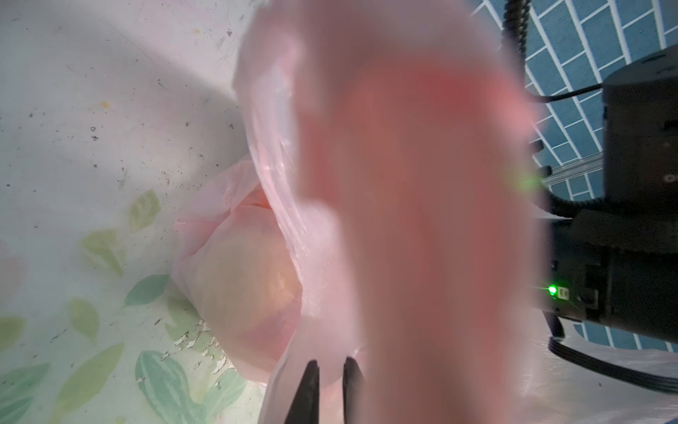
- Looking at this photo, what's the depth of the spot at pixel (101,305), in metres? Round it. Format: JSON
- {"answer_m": 0.15}
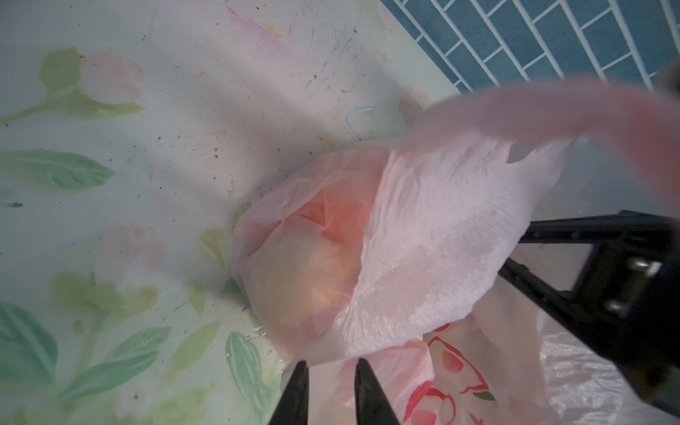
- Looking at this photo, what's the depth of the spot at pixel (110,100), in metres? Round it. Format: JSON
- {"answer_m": 0.19}
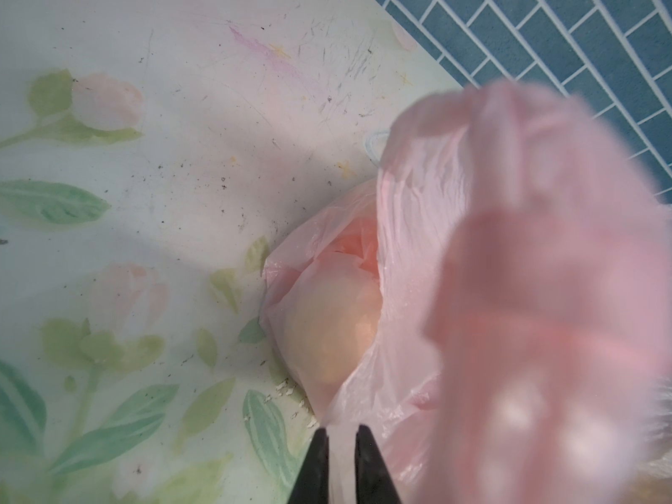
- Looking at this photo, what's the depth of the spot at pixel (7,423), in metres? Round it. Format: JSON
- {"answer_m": 0.13}
